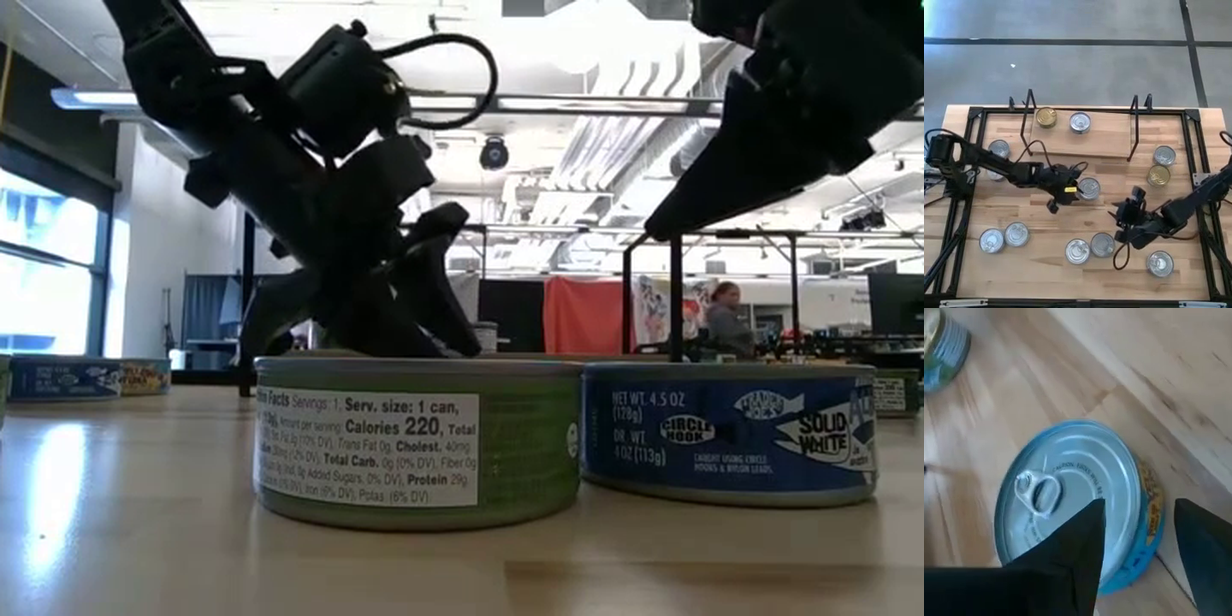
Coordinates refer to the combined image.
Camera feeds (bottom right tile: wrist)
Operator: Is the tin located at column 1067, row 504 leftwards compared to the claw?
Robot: Yep.
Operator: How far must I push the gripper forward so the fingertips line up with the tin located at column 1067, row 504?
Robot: Approximately 0.6 in.
